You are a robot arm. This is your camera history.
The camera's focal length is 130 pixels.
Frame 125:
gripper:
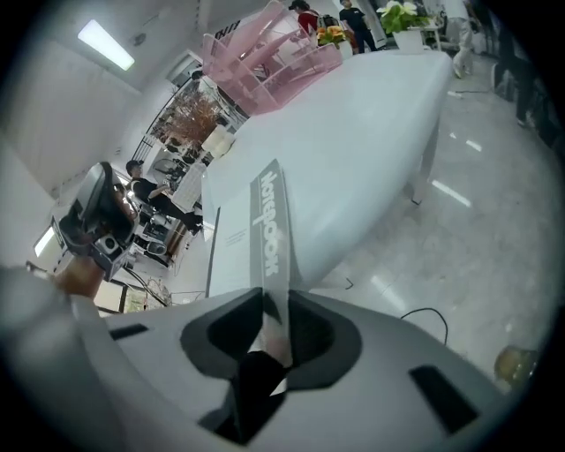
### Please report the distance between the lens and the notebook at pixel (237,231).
6.9 inches

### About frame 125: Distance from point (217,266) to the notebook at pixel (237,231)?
2.3 inches

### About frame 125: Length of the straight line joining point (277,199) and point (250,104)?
19.1 inches

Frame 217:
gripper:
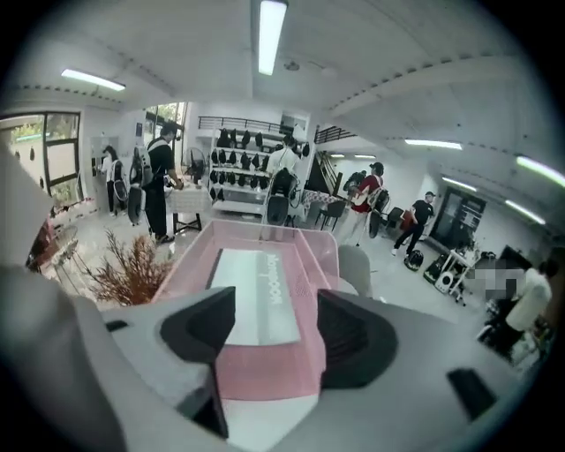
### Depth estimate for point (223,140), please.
89.5 inches

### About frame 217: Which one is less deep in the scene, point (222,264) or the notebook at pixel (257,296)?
the notebook at pixel (257,296)

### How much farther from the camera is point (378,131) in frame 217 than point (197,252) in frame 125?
13.3 inches

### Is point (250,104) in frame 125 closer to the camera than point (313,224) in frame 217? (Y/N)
Y

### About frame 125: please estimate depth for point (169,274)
108.3 inches

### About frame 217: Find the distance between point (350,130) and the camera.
106.4 inches

